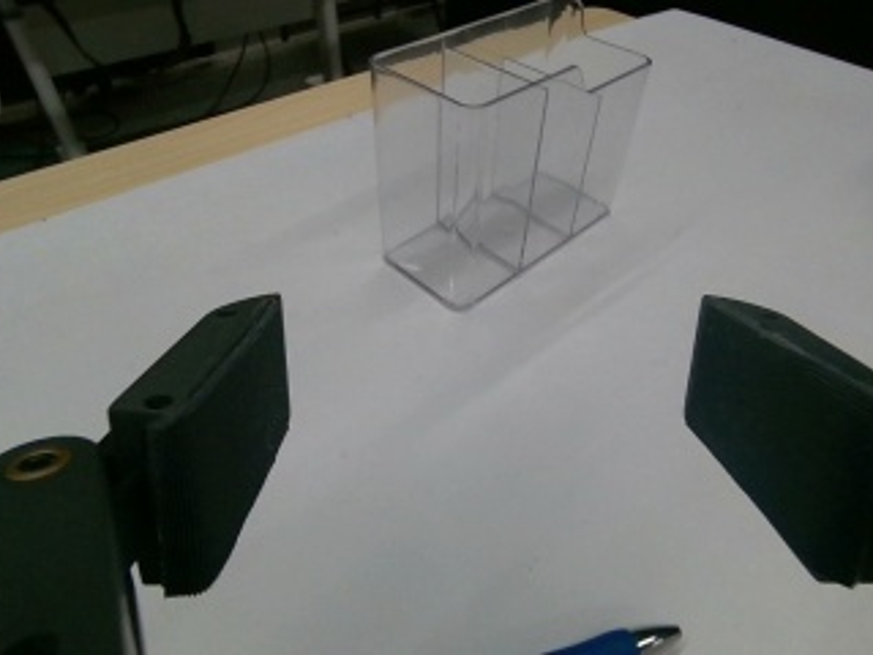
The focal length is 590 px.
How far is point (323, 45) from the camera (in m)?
1.709
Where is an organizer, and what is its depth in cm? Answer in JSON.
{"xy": [508, 96], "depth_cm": 21.6}
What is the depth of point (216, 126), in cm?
44.2
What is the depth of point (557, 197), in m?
0.284
